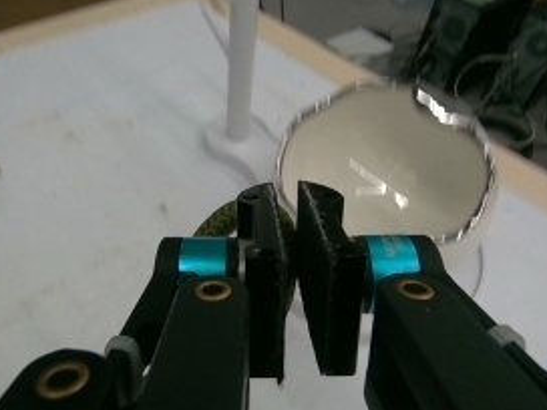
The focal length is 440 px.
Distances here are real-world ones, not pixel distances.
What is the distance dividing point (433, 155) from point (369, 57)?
131.6 centimetres

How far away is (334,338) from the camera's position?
3.35 inches

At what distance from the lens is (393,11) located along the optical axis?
2.144 meters

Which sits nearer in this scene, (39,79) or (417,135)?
(417,135)

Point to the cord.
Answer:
[218,224]

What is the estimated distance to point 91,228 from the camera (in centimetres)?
31.8

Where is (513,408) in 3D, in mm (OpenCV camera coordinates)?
(24, 20, 45)

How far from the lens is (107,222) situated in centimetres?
32.3

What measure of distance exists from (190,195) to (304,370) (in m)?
0.161

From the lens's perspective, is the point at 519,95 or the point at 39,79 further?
the point at 519,95

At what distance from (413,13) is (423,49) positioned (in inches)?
28.28

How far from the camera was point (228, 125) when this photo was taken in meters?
0.377

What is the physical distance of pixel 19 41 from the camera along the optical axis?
1.665 feet

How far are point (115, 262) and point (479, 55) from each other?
158.9 centimetres

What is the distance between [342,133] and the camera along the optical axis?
303mm

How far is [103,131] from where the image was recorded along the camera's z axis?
39.2 centimetres

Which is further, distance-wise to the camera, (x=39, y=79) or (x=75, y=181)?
(x=39, y=79)

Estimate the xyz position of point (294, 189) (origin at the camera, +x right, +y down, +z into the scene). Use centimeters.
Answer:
(1.3, -1.0, 27.9)
